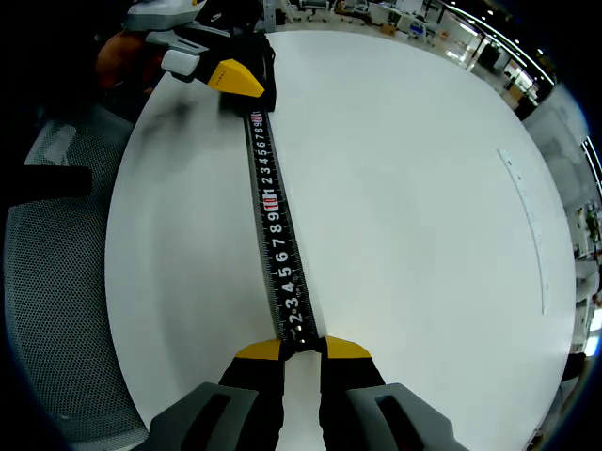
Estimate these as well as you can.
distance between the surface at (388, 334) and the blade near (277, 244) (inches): 4.2
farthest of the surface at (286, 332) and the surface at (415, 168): surface at (415, 168)
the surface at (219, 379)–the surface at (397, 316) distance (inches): 5.8
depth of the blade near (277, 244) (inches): 4.8
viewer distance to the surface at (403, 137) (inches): 7.0
